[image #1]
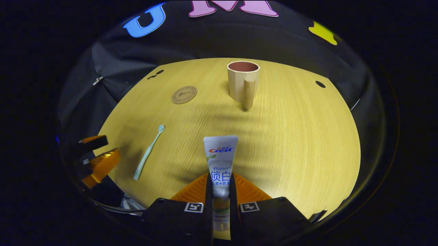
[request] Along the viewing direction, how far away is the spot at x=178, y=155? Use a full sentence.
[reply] The range from the camera to the spot at x=178, y=155 is 8.9 in.
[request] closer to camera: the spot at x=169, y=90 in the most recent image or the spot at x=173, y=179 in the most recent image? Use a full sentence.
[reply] The nearer to the camera, of the spot at x=169, y=90 in the most recent image and the spot at x=173, y=179 in the most recent image, is the spot at x=173, y=179 in the most recent image.
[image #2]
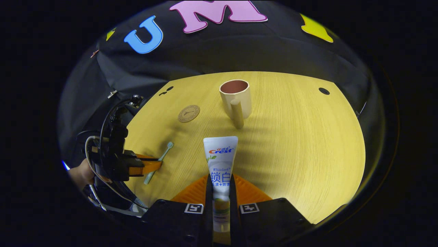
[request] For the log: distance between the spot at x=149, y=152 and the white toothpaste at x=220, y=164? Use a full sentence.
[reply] In the real scene, the spot at x=149, y=152 and the white toothpaste at x=220, y=164 are separated by 13.3 in, point to point.
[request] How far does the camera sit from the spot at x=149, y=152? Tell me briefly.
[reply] The spot at x=149, y=152 sits 13.2 in from the camera.
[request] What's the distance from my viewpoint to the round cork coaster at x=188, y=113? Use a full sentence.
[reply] The depth of the round cork coaster at x=188, y=113 is 16.0 in.
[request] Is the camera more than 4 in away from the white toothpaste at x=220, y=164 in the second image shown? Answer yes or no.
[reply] Yes
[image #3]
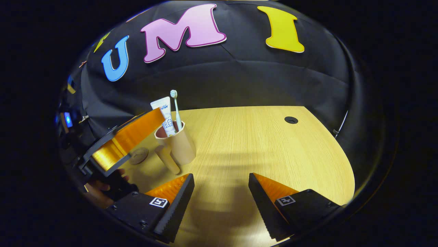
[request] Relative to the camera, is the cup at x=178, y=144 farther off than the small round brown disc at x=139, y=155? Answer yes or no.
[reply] No
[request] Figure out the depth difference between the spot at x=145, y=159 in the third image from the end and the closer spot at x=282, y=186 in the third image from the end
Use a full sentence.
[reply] The depth offset of the spot at x=145, y=159 in the third image from the end relative to the spot at x=282, y=186 in the third image from the end is 2.7 in.
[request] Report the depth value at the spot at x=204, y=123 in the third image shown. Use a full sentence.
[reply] From the lens, the spot at x=204, y=123 in the third image shown is about 15.8 in away.
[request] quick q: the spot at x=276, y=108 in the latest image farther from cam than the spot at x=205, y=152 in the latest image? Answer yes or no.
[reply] Yes
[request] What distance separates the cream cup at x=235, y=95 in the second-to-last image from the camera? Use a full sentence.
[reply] The distance between the lens and the cream cup at x=235, y=95 in the second-to-last image is 9.8 in.
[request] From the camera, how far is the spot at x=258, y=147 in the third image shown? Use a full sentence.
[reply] The camera sees the spot at x=258, y=147 in the third image shown at a depth of 10.0 in.
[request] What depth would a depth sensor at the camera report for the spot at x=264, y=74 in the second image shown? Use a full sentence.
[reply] The camera is separated from the spot at x=264, y=74 in the second image shown by 17.8 in.
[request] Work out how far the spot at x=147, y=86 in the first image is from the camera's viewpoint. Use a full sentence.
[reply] The z-distance from the camera to the spot at x=147, y=86 in the first image is 17.8 in.
